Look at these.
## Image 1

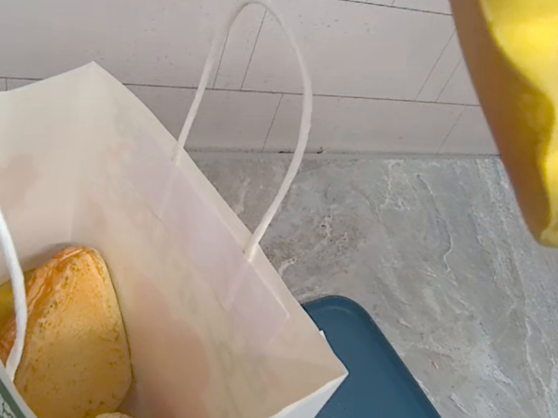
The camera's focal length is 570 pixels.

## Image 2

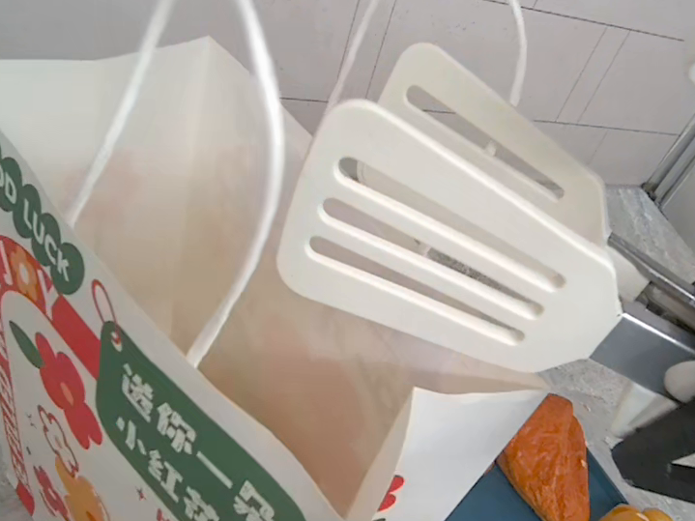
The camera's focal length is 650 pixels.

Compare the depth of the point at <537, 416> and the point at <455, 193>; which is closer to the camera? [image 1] the point at <537, 416>
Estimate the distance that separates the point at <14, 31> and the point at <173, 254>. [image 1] 14.4 inches
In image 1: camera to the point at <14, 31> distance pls 21.5 inches
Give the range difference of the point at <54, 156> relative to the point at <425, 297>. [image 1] -14.2 inches
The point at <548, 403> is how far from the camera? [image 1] 25.2 inches
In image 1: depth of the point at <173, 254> 12.3 inches
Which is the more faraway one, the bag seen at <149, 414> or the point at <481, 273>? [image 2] the bag seen at <149, 414>
